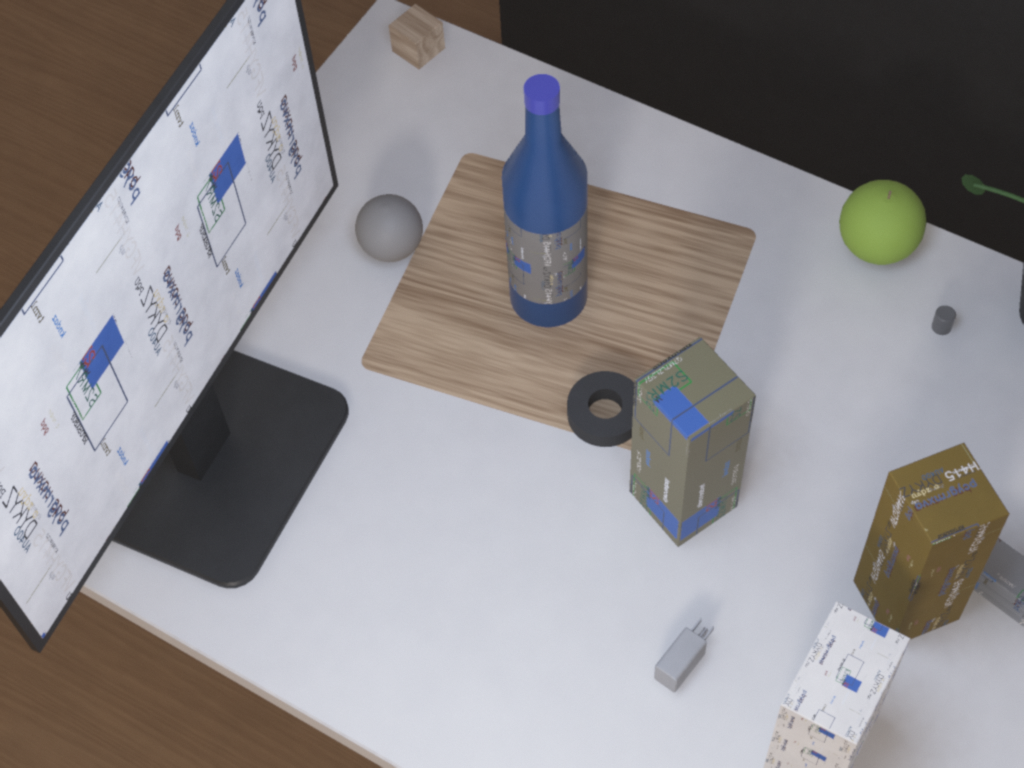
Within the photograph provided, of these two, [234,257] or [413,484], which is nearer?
[234,257]

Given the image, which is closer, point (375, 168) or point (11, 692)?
point (375, 168)

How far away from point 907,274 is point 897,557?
1.278 feet

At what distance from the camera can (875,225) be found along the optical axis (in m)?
1.572

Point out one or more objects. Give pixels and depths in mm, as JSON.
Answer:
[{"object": "monitor", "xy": [166, 330], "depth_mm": 1330}, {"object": "ball", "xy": [389, 228], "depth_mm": 1600}]

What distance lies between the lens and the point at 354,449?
5.062 feet

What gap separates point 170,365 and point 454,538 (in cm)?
30.5

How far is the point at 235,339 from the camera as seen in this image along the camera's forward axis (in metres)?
1.460

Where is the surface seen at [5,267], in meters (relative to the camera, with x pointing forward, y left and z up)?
(2.452, 0.747, 0.172)

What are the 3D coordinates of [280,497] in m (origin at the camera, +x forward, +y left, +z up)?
(1.508, 0.210, -0.103)

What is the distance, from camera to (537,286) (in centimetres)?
154.8

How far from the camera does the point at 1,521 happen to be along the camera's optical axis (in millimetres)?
1193

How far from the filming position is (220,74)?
126.6 centimetres

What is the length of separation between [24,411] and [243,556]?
353 mm

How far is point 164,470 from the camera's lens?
5.012 feet

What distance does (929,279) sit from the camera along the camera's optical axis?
1.618 m

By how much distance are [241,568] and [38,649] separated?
0.212 metres

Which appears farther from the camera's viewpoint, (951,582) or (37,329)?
(951,582)
